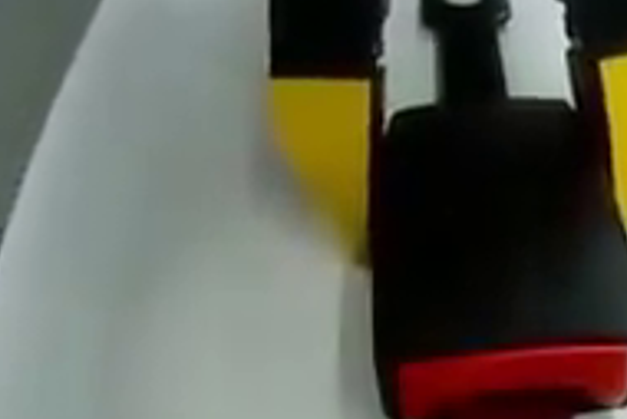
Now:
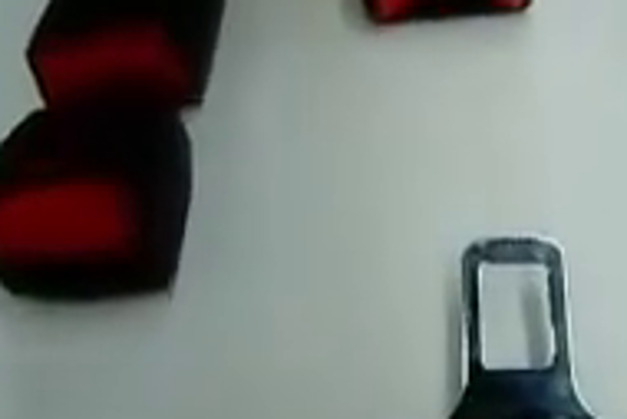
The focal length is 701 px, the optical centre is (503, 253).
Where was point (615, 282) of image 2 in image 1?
out of view
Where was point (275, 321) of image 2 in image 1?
out of view
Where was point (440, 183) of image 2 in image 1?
out of view
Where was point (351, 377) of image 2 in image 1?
out of view
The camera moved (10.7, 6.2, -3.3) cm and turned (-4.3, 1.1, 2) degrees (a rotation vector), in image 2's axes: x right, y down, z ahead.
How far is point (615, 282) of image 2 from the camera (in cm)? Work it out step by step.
Same point in image 1: out of view, so can't triangulate
Depth by eye ~ 16.7 cm
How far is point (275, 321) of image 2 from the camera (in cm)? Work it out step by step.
Same point in image 1: out of view, so can't triangulate
Depth by eye ~ 15.7 cm
